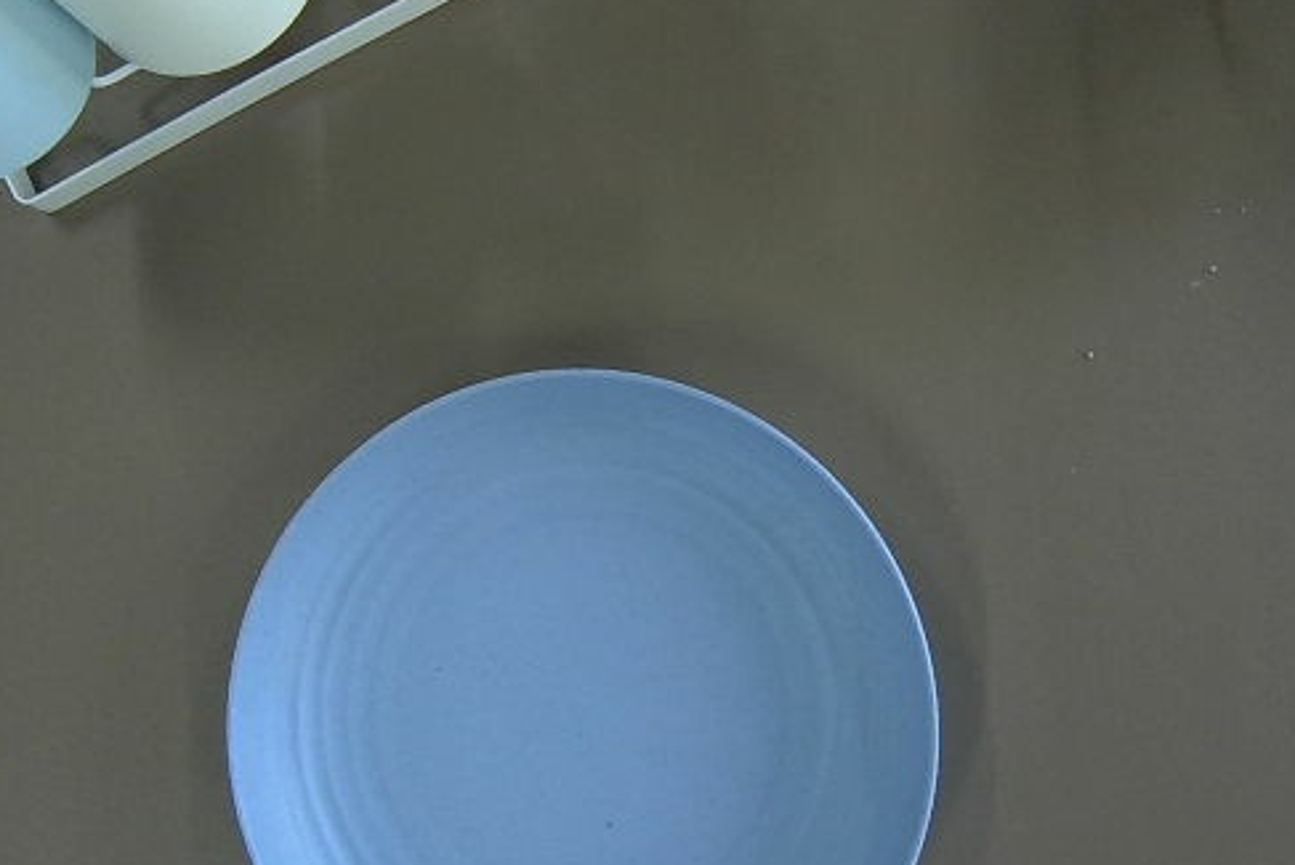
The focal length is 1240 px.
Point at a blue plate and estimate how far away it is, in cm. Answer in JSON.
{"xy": [586, 695], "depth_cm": 41.2}
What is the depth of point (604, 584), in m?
0.414
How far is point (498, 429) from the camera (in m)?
0.407
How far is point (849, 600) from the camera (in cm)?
39.9
